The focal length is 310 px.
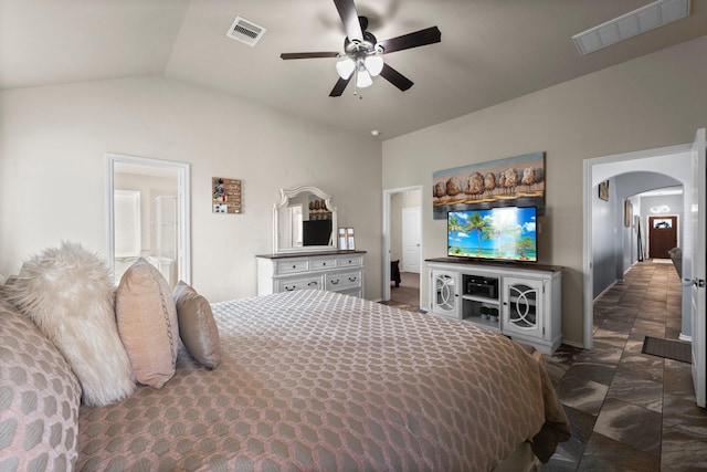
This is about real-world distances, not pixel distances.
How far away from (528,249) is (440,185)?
1.53 meters

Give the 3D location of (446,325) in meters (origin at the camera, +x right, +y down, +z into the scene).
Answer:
(0.51, 0.49, 1.69)

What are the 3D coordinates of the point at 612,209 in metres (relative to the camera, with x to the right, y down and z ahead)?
(5.37, -0.55, 6.38)

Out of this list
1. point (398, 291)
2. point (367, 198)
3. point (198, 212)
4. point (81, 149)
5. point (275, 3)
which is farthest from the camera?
point (398, 291)

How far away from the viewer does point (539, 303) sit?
317cm

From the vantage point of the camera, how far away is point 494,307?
12.4 feet

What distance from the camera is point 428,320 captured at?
1804mm

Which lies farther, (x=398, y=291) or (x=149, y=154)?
(x=398, y=291)

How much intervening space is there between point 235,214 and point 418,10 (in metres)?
2.77

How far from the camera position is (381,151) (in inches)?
211

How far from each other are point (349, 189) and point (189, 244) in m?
2.47

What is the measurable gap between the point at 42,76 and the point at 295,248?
282 cm

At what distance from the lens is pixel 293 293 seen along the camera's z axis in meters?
2.56

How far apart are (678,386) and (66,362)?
149 inches

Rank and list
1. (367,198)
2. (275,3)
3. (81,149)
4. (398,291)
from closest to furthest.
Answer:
1. (275,3)
2. (81,149)
3. (367,198)
4. (398,291)

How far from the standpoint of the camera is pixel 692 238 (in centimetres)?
243

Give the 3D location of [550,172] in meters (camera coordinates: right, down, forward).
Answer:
(2.23, -0.71, 3.48)

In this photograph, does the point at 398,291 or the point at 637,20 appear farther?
the point at 398,291

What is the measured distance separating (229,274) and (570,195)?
3.95 meters

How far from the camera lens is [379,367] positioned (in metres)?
1.18

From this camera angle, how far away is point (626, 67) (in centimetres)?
294

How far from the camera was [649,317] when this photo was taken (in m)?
4.17

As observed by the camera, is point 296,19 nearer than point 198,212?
Yes
